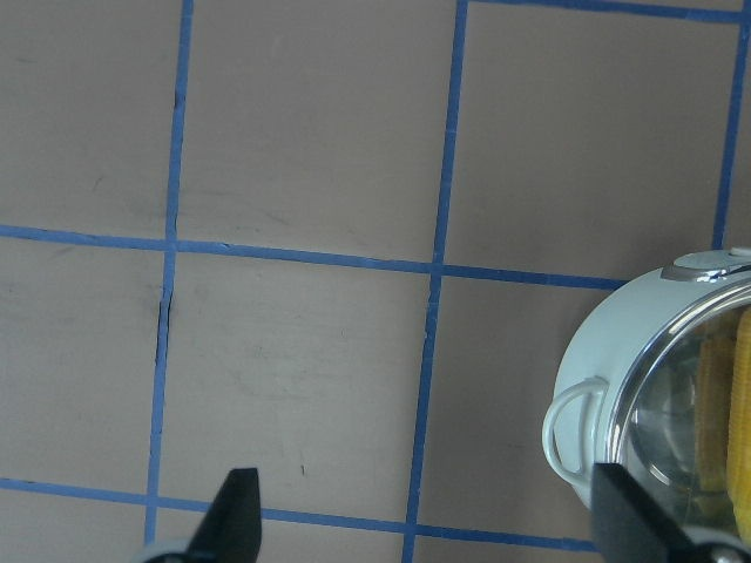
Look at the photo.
what sideways move puts the gripper in line with the corn at (716, 357)? Measure in cm. right 26.1 cm
Would the gripper have to move left or right to meet the lid at (678, 433)? right
Give me the fingertip distance to the pot at (624, 407). Measure in cm. 24.0 cm
Along the approach direction, how far is the lid at (678, 433) past the fingertips? Measure in cm. 27.4 cm
How far must you still advance to be level with the corn at (716, 357)? Measure in cm. 27.5 cm
